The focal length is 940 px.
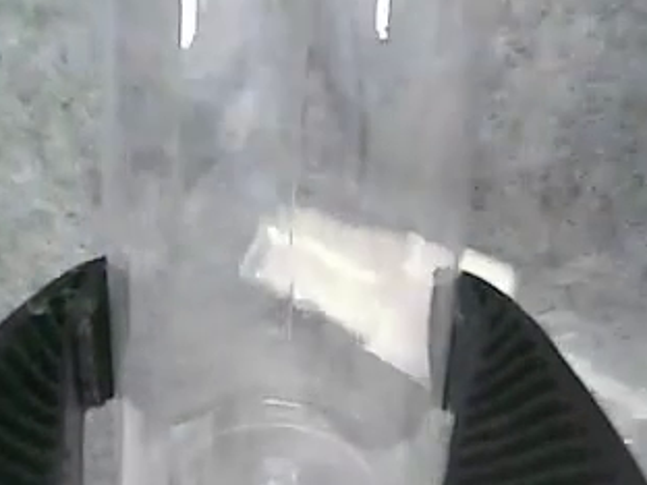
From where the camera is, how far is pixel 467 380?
116mm

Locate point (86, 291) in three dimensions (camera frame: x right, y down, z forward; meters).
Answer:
(-0.032, 0.007, 0.125)

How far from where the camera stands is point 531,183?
0.163 metres

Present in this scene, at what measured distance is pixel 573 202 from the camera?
165 millimetres

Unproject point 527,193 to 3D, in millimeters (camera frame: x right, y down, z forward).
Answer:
(35, -9, 164)

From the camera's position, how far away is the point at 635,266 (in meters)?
0.173

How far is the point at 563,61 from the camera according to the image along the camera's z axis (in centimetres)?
14.7

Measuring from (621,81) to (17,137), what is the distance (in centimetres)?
10.3

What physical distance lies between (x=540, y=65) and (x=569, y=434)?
0.065 m

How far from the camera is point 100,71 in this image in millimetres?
153

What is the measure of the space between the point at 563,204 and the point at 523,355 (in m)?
0.054

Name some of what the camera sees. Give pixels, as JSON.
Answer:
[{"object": "clear bottle", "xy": [291, 63]}]

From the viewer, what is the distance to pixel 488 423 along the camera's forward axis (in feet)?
0.354

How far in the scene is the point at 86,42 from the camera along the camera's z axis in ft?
0.492
